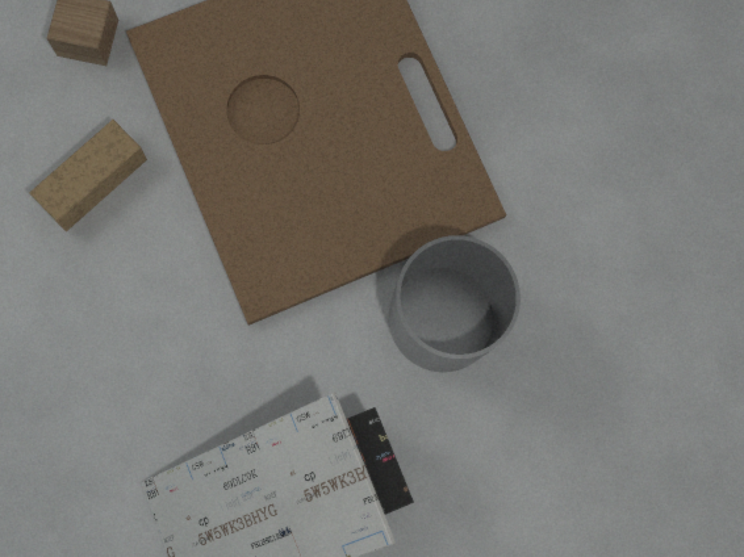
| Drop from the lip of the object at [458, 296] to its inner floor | 8.2 cm |
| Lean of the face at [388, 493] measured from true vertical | 90 degrees |
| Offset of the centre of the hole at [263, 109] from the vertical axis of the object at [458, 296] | 17.0 cm |
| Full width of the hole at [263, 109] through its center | 4.5 cm |
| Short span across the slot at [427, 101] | 1.6 cm |
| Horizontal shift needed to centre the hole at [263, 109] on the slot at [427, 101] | 10.3 cm |
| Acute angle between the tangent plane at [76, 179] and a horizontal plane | 0 degrees |
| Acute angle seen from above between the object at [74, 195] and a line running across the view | 44 degrees |
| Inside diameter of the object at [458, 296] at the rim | 6.3 cm |
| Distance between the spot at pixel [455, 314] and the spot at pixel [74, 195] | 23.9 cm |
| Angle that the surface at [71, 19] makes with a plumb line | 90 degrees |
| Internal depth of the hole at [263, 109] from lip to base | 0.7 cm |
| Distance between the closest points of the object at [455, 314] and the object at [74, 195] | 17.4 cm |
